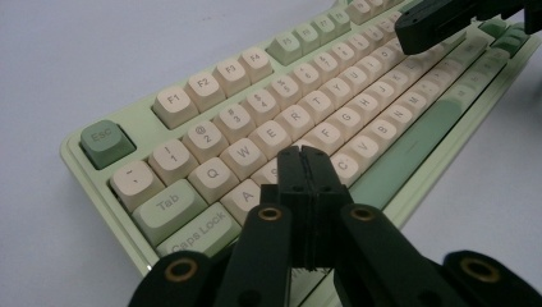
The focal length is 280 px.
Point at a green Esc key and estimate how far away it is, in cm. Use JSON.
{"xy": [106, 143], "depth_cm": 12.6}
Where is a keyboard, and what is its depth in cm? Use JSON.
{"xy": [170, 161], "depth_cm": 12.7}
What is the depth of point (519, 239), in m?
0.16
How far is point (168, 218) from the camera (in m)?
0.12
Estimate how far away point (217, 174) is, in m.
0.13
